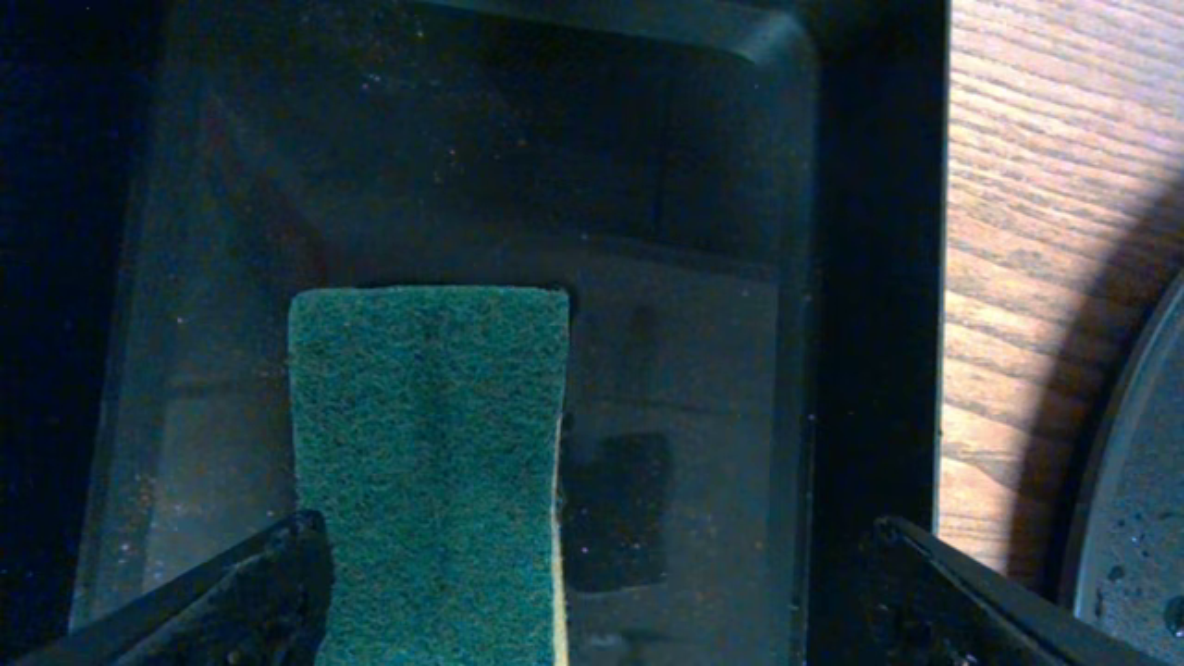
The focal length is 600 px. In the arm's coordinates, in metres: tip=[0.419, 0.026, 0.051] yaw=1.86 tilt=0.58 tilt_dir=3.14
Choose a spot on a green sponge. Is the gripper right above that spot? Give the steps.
Green sponge: pixel (430, 461)
Spot straight below the gripper: (563, 507)
Offset right in the image ≈ -0.027 m
Offset up in the image ≈ 0.010 m
Image right, in the arm's axes = (cos(yaw), sin(yaw)) = (cos(1.86), sin(1.86)) = (-0.285, 0.958)
Image up, in the arm's axes = (-sin(yaw), cos(yaw)) = (-0.958, -0.285)
Move = offset right × image right + offset up × image up = -0.027 × (-0.285, 0.958) + 0.010 × (-0.958, -0.285) = (-0.002, -0.029) m
New position = tip + move = (0.419, 0.026) + (-0.002, -0.029) = (0.417, -0.003) m
Length of the move = √((-0.002)² + (-0.029)²) = 0.029 m
Lined up (within 0.02 m)? 0.029 ≥ 0.02, so no
